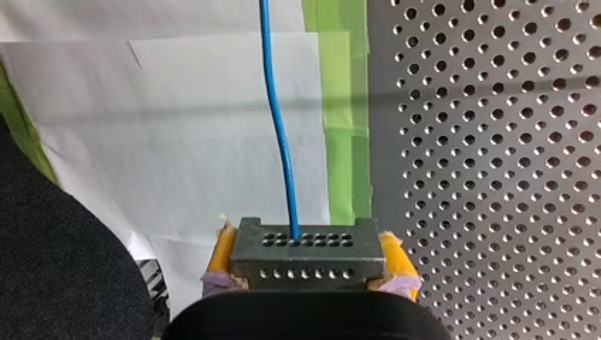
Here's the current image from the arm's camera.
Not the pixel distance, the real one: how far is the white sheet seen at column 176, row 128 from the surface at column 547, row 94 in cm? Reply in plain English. Looks like 34.2 centimetres.
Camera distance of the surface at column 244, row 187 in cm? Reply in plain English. 45.8 centimetres, roughly.
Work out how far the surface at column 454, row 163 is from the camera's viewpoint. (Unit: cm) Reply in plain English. 35.6 centimetres from the camera.
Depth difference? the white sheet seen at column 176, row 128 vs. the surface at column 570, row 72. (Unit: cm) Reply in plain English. Estimated 15.3 centimetres.
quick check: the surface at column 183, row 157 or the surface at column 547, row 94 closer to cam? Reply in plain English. The surface at column 547, row 94 is the nearer one.
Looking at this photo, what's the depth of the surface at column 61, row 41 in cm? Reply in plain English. Looks like 45.0 centimetres.
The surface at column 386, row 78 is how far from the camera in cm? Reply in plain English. 34.4 centimetres, roughly.
